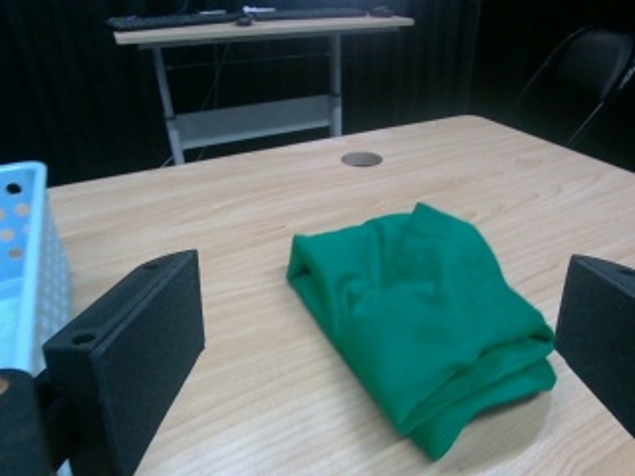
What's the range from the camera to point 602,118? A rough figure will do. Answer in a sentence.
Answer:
The depth is 97 cm.
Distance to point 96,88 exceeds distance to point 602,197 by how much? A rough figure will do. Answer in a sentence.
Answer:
Depth difference is 146 cm.
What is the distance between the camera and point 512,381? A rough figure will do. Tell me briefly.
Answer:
About 21 cm from the camera.
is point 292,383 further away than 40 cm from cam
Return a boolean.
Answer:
False
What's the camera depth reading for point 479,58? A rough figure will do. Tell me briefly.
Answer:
144 cm from the camera.
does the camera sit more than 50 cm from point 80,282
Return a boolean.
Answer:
False
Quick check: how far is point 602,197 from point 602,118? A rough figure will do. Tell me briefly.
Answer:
Just about 71 cm.
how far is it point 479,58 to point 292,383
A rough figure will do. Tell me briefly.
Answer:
About 149 cm apart.
